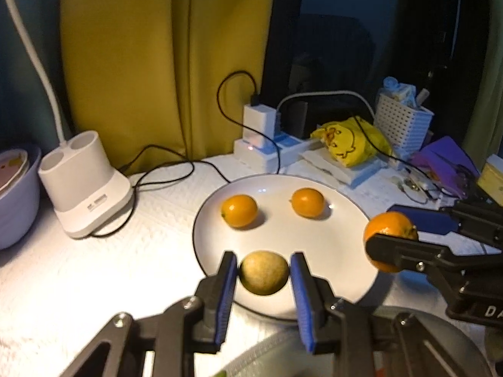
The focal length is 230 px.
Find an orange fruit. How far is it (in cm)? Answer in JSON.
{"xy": [239, 210], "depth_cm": 22.2}
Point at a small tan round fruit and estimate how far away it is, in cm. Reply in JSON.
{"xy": [264, 270], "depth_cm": 11.2}
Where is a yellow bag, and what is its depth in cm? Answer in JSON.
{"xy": [345, 140], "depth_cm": 32.2}
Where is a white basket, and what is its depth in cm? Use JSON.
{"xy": [404, 126], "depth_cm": 36.9}
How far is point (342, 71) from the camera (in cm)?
50.3
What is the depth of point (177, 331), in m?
0.06
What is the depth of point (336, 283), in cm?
19.3
